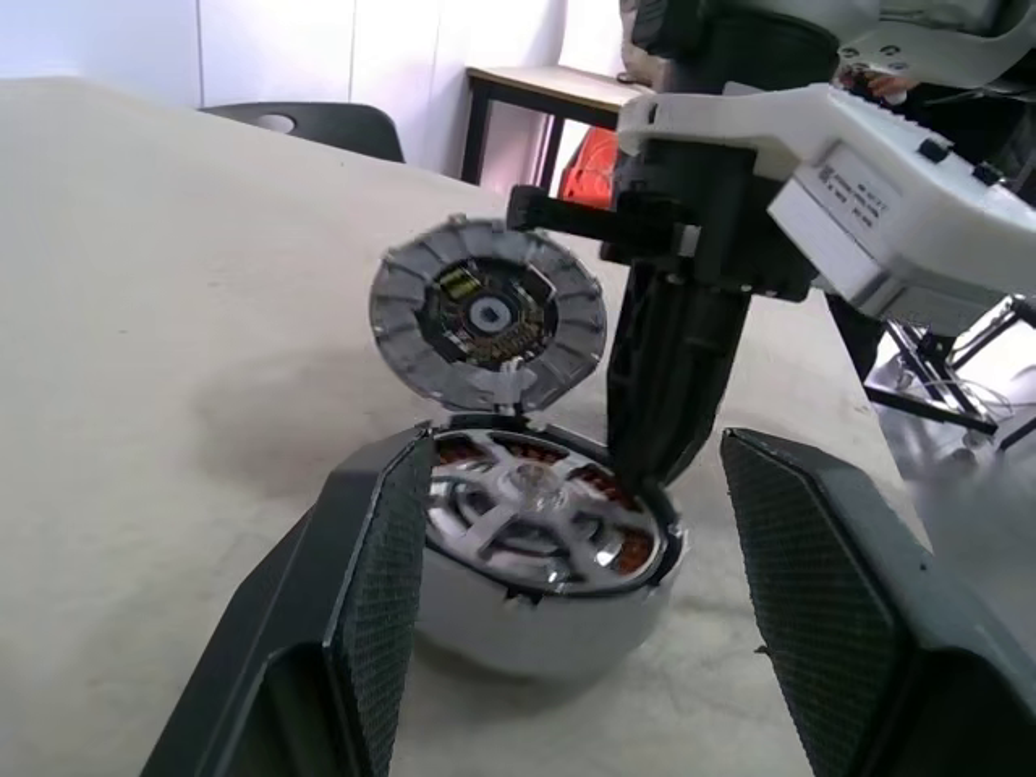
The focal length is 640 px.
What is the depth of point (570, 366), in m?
0.220
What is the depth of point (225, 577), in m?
0.176
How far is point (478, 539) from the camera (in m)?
0.163
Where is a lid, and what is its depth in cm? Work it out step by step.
Location: (488, 314)
Endpoints: (369, 314), (604, 314)
Apparent span = 604 − 369 = 235 px
Actual span ≈ 7.8 cm
Depth = focal length × actual span / apparent span = 640 × 7.8 / 235 = 21.2 cm
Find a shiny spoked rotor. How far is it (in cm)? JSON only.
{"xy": [526, 510], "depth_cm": 17.7}
